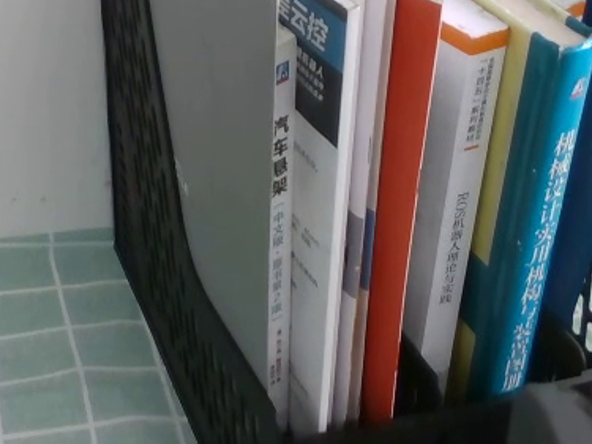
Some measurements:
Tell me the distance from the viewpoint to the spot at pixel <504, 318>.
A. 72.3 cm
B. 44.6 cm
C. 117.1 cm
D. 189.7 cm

B

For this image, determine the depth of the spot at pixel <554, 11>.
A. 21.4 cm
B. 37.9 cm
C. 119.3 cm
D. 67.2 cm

B

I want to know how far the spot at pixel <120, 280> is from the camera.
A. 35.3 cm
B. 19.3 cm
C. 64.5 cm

C

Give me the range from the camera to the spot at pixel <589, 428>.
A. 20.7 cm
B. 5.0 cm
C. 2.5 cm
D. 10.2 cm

D

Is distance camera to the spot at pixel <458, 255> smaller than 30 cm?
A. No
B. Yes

A

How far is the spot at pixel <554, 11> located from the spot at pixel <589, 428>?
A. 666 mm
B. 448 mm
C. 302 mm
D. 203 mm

C

